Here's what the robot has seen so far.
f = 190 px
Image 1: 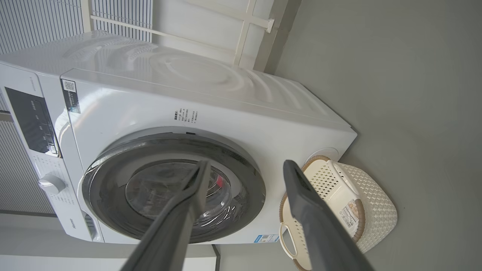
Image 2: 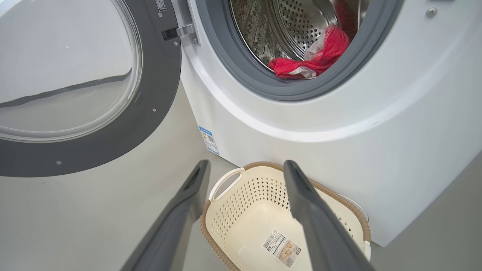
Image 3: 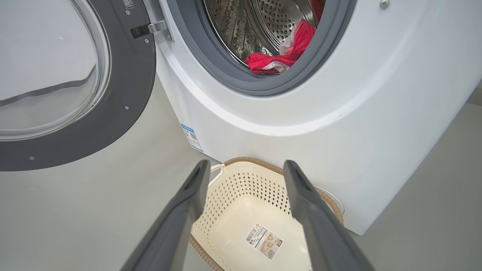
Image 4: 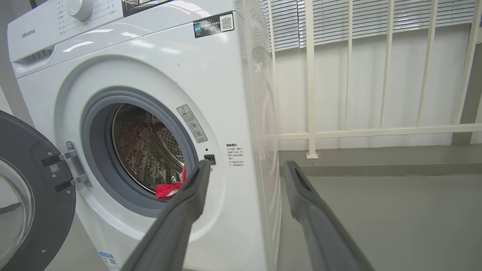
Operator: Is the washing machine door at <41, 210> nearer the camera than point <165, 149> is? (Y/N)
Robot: Y
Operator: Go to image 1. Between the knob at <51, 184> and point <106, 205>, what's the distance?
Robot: The knob at <51, 184> and point <106, 205> sit about 5.9 inches from each other.
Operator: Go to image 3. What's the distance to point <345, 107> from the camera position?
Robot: Point <345, 107> appears at a camera distance of 10.6 inches.
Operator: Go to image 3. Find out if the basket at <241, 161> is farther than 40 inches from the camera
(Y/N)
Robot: N
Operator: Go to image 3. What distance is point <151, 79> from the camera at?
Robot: From the look of it, point <151, 79> is 17.5 inches from the camera.
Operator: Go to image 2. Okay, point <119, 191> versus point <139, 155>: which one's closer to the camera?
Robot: Looking at point <119, 191> and point <139, 155>, what sits nearer the lens is point <119, 191>.
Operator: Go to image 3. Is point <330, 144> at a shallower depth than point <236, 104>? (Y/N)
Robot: Y
